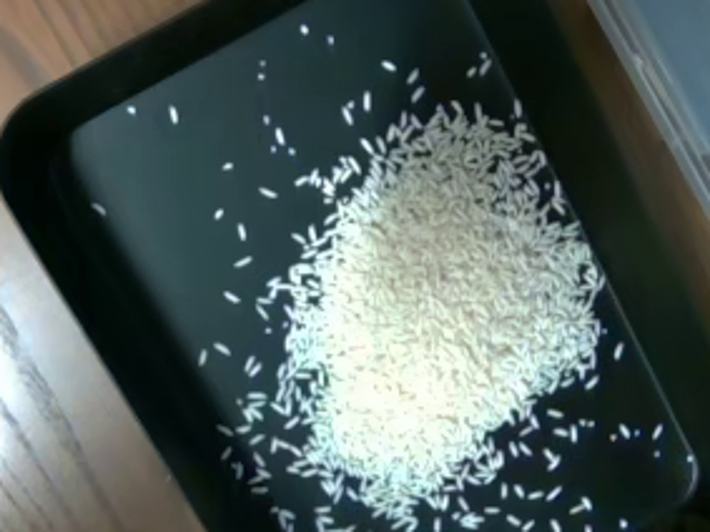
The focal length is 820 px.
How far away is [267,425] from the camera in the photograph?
1.012ft

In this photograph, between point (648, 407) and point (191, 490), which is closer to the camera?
point (191, 490)

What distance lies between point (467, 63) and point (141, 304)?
0.493 feet

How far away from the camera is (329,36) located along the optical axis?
297 millimetres

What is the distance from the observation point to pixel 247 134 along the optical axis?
11.65 inches

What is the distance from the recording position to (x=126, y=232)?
11.53 inches

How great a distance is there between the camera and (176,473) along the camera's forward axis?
29.2cm

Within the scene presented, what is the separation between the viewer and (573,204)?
0.319 m

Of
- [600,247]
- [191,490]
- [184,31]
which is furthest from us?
[600,247]

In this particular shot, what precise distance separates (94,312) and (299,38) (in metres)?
0.124

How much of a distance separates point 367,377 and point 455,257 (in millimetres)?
57

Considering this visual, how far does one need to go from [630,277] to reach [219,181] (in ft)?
0.527

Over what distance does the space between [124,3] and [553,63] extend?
0.154 m

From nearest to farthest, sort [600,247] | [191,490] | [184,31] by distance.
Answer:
[184,31]
[191,490]
[600,247]

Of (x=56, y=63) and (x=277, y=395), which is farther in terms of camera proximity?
(x=277, y=395)

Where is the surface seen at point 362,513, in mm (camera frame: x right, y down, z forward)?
(2, 96, 318)

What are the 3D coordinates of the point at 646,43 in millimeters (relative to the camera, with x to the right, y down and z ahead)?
(108, -83, 313)

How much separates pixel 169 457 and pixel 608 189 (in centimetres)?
18.9

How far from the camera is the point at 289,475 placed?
12.28 inches

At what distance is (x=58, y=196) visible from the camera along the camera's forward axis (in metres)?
0.287

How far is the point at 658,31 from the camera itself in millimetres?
309

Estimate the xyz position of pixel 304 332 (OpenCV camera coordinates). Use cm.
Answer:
(-1.9, 2.5, 30.7)

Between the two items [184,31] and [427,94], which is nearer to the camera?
[184,31]
